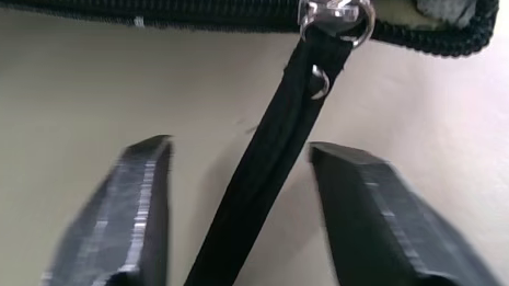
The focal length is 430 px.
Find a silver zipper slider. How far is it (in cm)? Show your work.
Pixel: (334, 6)
Edge pixels: (298, 4), (374, 15)
Size in pixels = √((374 - 298)² + (15 - 4)²) = 77 px
Actual size ≈ 1.4 cm
Distance from the camera = focal length × actual size / size in pixels = 430 × 1.4 / 77 = 7.8 cm
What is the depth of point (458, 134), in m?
0.11
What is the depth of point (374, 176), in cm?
7.5
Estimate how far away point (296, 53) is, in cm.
8.3
